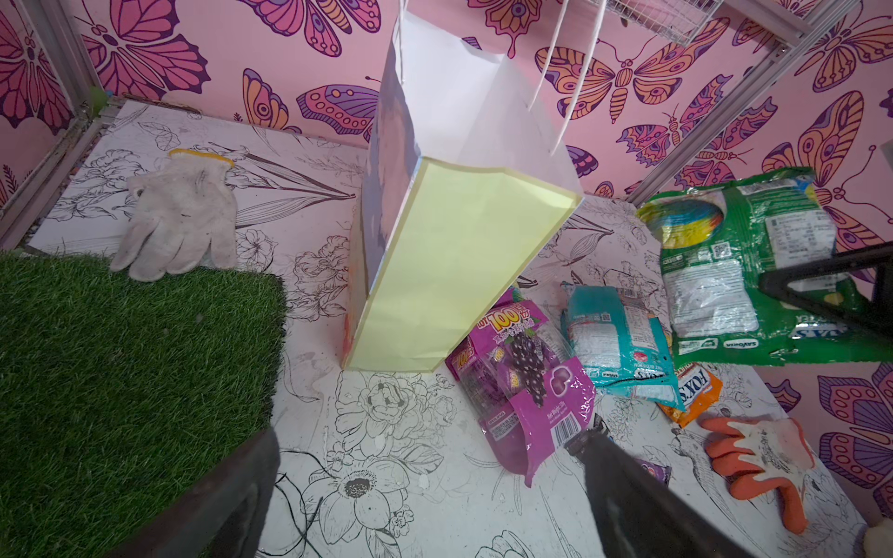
After mirroring the image left-to-right, would the grey-white glove sit to the right or left of the teal packet at (x=615, y=335)?

right

A box must be placed so both the green packet at (x=739, y=229) and the grey-white glove are to its left in the image. Which one should it sit just beside, the grey-white glove or the green packet at (x=739, y=229)?

the green packet

If an ultrasonic sensor beside the lens pinged both, which echo would return last: the green packet at (x=739, y=229) or the grey-white glove?

the grey-white glove

If objects in the photo were listed from top to bottom, which of the grey-white glove or the teal packet at (x=615, y=335) would come earlier?

the grey-white glove

